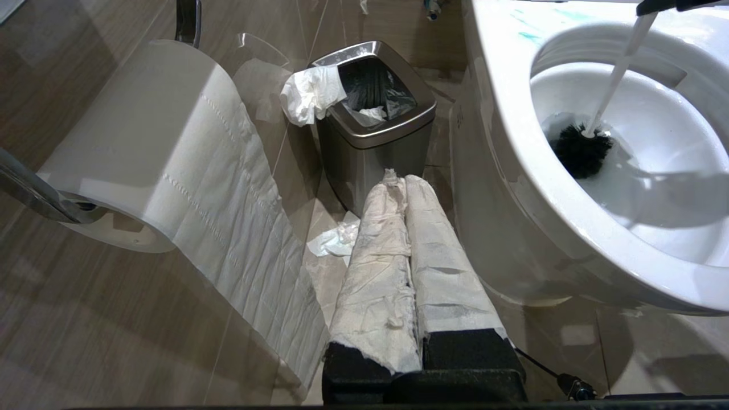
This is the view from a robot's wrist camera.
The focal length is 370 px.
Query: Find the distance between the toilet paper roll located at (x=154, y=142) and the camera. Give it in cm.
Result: approx. 18.0cm
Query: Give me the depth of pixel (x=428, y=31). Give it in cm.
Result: approx. 108.1cm
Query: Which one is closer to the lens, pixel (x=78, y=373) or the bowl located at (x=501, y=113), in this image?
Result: pixel (x=78, y=373)
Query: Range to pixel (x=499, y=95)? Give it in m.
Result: approx. 0.474m
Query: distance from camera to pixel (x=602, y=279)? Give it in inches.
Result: approx. 15.4in
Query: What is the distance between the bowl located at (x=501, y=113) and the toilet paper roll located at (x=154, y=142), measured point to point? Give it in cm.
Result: approx. 40.3cm
